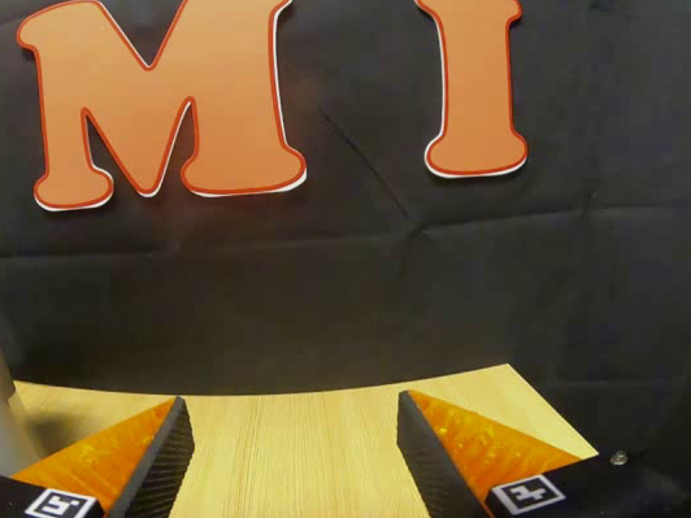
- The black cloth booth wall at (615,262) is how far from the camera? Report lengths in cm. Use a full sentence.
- The black cloth booth wall at (615,262) sits 59.7 cm from the camera.
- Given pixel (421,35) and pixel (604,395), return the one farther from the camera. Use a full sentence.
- Given pixel (421,35) and pixel (604,395), the farther one from the lens is pixel (604,395).
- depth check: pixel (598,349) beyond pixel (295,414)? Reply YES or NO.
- YES
